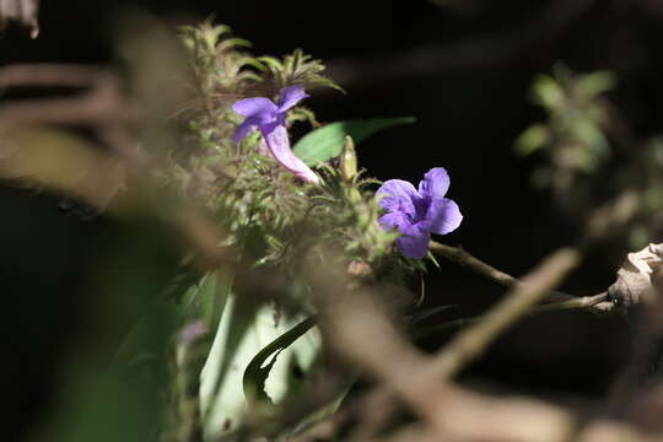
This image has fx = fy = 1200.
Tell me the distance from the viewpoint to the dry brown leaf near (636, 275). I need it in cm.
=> About 39.6 centimeters.
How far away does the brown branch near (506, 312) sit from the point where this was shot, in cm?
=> Roughly 33.0 centimeters from the viewpoint.
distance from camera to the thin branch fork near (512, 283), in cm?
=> It's roughly 40.5 centimeters from the lens.
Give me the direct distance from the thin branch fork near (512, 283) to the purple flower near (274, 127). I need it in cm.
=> Close to 10.0 centimeters.
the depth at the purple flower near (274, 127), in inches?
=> About 16.8 inches.
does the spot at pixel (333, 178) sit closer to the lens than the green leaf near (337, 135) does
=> Yep
